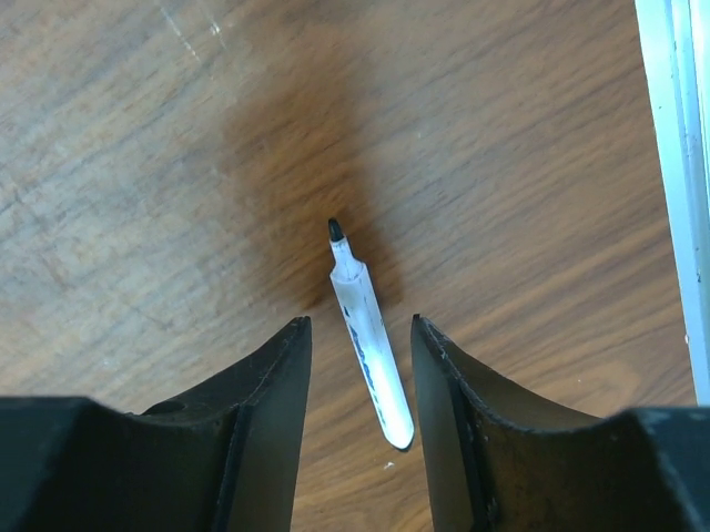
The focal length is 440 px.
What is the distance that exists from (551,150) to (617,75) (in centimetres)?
2.9

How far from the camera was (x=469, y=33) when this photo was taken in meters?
0.12

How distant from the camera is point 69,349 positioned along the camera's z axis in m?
0.15

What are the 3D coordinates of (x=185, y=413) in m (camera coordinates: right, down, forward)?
(-0.028, 0.022, 0.068)

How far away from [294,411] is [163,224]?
73mm

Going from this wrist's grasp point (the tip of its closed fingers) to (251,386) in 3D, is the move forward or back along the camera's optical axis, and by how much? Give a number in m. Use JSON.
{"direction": "back", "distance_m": 0.063}

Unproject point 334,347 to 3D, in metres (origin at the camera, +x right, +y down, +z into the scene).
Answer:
(-0.011, 0.029, 0.171)

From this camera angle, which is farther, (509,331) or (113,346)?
(509,331)

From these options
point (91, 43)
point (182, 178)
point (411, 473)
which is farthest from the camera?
point (411, 473)

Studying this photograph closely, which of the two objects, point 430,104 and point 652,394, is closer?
point 430,104

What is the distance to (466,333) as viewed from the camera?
7.06 inches

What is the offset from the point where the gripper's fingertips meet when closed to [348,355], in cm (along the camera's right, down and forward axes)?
(-0.5, 1.5, 2.5)

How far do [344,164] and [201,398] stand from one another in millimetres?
85

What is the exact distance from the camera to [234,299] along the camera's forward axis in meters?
0.15

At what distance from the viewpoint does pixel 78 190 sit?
12.7cm

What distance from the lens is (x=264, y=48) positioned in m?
0.12

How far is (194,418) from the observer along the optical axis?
65 mm

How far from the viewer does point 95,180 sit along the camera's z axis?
4.99 inches

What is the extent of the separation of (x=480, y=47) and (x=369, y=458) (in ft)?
0.58

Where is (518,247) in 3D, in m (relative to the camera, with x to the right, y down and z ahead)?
(0.058, -0.009, 0.163)

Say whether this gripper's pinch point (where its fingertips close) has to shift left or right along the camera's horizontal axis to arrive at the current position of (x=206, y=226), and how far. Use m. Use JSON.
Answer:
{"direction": "left", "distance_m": 0.049}

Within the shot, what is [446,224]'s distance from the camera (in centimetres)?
15.4

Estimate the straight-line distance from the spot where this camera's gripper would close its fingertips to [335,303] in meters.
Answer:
0.02

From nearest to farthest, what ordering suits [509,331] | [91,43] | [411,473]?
[91,43], [509,331], [411,473]

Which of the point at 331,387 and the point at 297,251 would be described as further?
the point at 331,387

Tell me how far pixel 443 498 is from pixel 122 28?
0.14 metres

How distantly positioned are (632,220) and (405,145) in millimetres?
97
